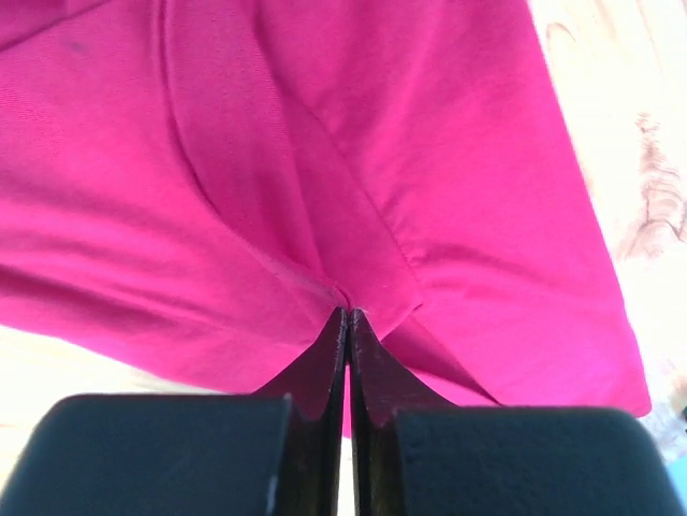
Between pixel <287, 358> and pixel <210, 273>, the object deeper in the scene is pixel <287, 358>.
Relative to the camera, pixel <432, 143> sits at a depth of 18 cm.
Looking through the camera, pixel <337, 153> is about 17 cm away.
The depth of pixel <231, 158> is 16 cm.
